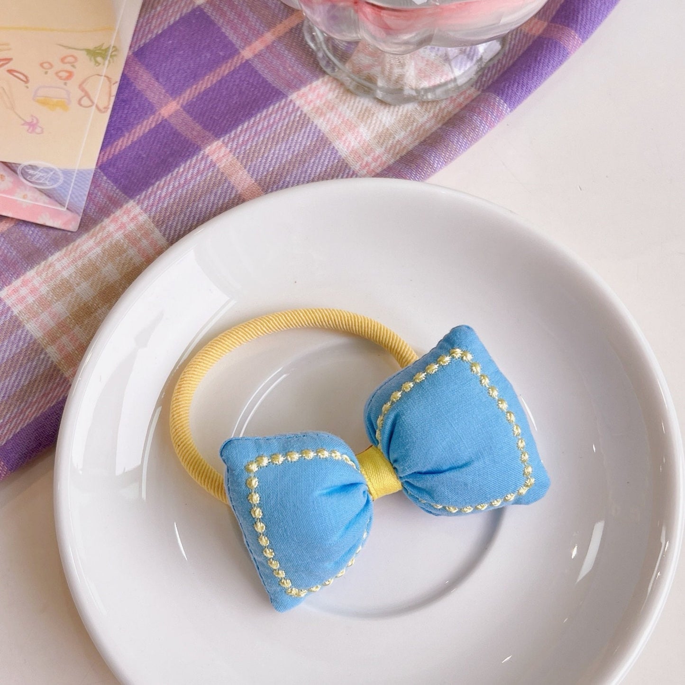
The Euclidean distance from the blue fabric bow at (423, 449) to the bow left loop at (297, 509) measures 0.03 m.
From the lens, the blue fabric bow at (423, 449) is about 0.25 m away.
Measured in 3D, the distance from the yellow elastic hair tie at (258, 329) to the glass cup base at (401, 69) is 0.09 m.
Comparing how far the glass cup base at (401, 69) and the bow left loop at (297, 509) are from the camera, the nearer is the bow left loop.
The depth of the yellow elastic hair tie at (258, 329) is 0.28 m.
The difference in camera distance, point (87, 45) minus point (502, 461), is 0.05 m.
